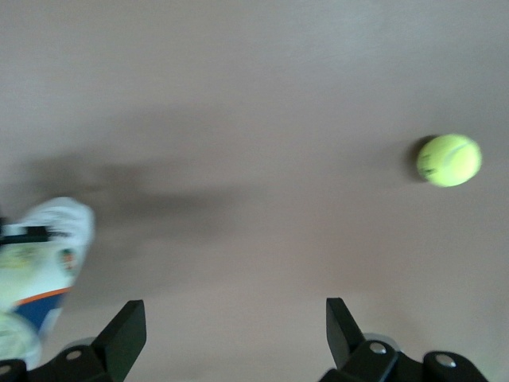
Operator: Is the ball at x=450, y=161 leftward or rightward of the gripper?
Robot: right
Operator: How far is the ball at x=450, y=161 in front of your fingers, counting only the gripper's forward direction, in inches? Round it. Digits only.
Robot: 9
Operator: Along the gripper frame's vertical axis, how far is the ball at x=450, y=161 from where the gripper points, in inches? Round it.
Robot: up by 3
